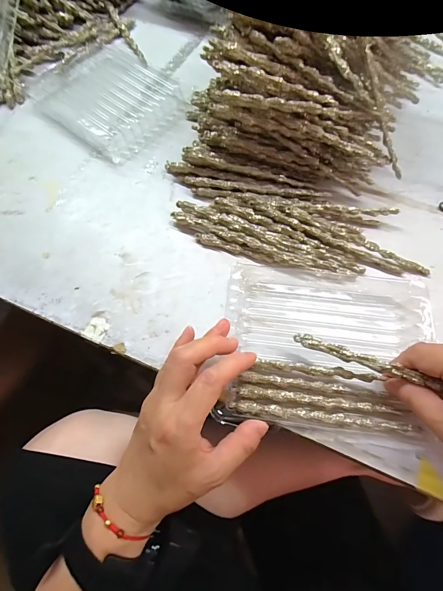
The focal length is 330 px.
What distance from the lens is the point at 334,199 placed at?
36.4 centimetres

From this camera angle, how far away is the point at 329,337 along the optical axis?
312 mm

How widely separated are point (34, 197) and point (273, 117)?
284 mm

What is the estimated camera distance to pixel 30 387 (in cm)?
62.9

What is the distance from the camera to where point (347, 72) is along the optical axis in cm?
29.7

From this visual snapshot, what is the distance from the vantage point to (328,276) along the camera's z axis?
0.326 m

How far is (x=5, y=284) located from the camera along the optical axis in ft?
1.098

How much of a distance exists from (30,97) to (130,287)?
31.8 cm

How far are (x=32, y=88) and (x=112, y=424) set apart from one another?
0.447m

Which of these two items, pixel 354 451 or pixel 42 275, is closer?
pixel 354 451

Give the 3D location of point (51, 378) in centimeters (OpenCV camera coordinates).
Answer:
(-34.8, 17.0, 66.4)

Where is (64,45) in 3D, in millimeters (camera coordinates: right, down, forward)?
(-226, -360, 470)

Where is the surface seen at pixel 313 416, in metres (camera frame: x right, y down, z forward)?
(0.076, 0.100, 0.267)

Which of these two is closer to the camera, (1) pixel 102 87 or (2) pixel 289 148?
(2) pixel 289 148

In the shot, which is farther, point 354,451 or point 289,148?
point 289,148

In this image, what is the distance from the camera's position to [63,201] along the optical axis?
0.379m

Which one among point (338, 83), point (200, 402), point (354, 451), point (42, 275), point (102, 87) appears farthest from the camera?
point (102, 87)

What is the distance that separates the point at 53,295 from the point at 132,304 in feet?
0.271

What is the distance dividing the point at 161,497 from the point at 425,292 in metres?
0.281

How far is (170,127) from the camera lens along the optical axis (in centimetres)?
41.5

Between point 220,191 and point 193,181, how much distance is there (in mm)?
32

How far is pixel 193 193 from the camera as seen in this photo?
37.3 centimetres

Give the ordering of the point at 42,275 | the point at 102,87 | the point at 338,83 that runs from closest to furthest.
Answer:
the point at 338,83 → the point at 42,275 → the point at 102,87
